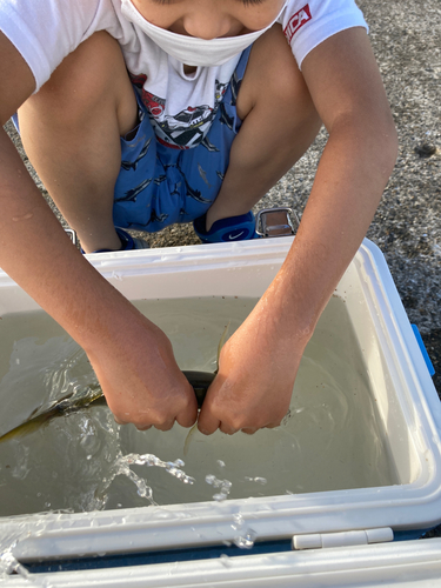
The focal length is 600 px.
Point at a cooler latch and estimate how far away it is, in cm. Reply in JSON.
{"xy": [342, 539], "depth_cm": 51.1}
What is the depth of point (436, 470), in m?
0.55
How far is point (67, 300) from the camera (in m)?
0.57
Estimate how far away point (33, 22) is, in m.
0.58
